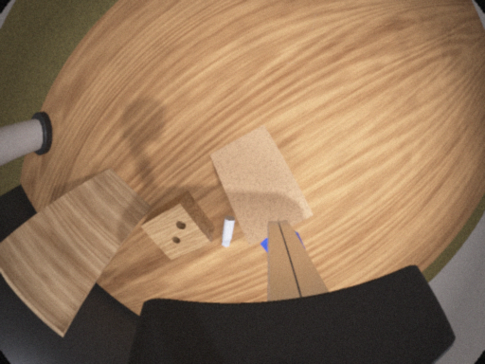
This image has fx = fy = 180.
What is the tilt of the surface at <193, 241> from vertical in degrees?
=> 90
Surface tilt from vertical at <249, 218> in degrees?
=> 55
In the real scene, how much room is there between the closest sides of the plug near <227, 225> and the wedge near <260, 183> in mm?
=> 18
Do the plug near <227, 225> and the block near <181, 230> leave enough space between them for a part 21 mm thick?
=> nope
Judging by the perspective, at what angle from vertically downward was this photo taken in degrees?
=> 21
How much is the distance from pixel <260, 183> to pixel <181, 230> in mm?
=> 124
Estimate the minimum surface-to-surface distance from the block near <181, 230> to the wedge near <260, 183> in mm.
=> 55
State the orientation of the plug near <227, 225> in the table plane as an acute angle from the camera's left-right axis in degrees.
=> 81
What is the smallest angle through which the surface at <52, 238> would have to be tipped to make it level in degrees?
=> 90
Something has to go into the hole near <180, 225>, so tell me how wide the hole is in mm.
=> 14
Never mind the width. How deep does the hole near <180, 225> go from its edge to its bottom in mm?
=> 15
